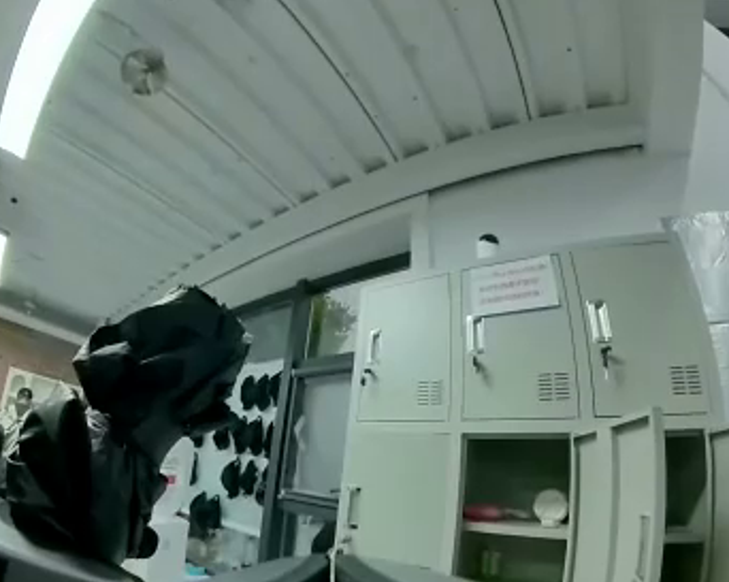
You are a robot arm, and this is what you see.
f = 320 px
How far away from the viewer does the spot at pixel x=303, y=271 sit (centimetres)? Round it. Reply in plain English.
Looking through the camera, the spot at pixel x=303, y=271 is about 237 cm away.

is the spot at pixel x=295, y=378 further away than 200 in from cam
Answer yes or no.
No.

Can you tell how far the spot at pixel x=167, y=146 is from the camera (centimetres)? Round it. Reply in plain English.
From where the picture was taken, the spot at pixel x=167, y=146 is about 178 cm away.

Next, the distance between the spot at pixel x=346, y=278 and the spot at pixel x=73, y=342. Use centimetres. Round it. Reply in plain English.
From the spot at pixel x=346, y=278 to the spot at pixel x=73, y=342 it is 403 cm.

